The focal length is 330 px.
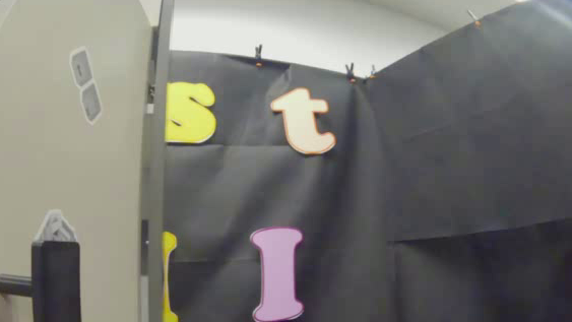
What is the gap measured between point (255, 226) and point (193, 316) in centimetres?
31.5

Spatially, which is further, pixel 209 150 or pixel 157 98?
pixel 209 150

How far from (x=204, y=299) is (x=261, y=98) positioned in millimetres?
712

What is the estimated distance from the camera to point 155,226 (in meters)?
0.299

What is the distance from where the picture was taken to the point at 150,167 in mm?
315

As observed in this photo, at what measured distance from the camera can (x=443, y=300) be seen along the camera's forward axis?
0.820 metres

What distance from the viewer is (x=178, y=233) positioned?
76.5cm

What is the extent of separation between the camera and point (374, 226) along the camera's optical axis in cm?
96.5

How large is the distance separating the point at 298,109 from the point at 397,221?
0.502 metres

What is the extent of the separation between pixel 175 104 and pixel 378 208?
70.8 cm

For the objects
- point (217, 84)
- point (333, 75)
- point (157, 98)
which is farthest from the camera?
point (333, 75)

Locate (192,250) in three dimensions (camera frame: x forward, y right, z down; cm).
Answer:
(76.1, -23.2, 25.3)

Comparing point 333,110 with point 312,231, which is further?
point 333,110

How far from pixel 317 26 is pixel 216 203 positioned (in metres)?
0.951

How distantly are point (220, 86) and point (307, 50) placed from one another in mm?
414

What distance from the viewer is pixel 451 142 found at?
90.0 cm

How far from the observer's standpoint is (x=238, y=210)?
2.763 feet

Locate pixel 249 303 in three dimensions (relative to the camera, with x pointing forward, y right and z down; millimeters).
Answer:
(764, -81, 414)

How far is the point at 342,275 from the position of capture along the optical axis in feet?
2.909

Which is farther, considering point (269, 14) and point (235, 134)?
point (269, 14)

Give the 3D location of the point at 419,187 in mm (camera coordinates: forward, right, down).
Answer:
(957, 420, 68)

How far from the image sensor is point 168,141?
2.826 ft

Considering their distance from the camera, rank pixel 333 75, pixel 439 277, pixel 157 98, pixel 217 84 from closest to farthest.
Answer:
1. pixel 157 98
2. pixel 439 277
3. pixel 217 84
4. pixel 333 75
